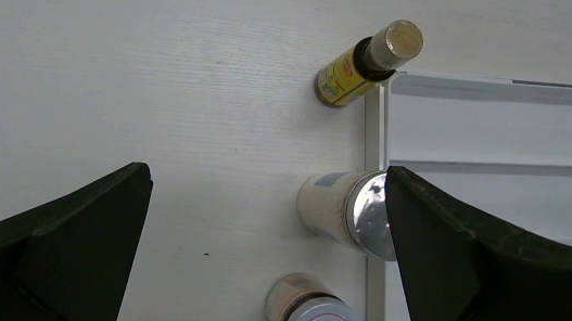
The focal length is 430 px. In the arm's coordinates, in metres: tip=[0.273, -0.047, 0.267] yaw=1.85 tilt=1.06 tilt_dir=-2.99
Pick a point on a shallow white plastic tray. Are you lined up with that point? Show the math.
Shallow white plastic tray: pixel (531, 152)
Spot straight below the gripper: (214, 187)
Offset right in the picture ≈ 0.338 m
Offset up in the picture ≈ 0.039 m
Picture right, in the arm's axes = (cos(yaw), sin(yaw)) = (cos(1.85), sin(1.85)) = (-0.276, 0.961)
Picture up, in the arm's axes = (-sin(yaw), cos(yaw)) = (-0.961, -0.276)
Move = offset right × picture right + offset up × picture up = 0.338 × (-0.276, 0.961) + 0.039 × (-0.961, -0.276) = (-0.131, 0.314) m
Target = tip + move = (0.273, -0.047) + (-0.131, 0.314) = (0.142, 0.267) m
Length of the move = √((-0.131)² + 0.314²) = 0.340 m
Lined up (within 0.02 m)? 0.340 ≥ 0.02, so no
